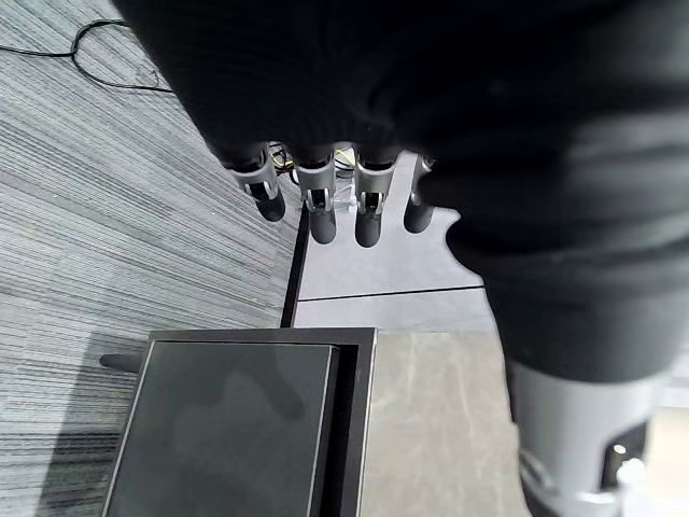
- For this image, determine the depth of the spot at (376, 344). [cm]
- ~31.8 cm
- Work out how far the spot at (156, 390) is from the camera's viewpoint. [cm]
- ~48.1 cm
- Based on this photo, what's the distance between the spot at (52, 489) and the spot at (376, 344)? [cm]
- ~67.0 cm
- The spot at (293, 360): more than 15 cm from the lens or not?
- yes
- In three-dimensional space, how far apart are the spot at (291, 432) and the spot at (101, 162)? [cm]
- ~64.8 cm
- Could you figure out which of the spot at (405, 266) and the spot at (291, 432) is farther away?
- the spot at (405, 266)
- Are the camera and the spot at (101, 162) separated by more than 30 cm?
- yes
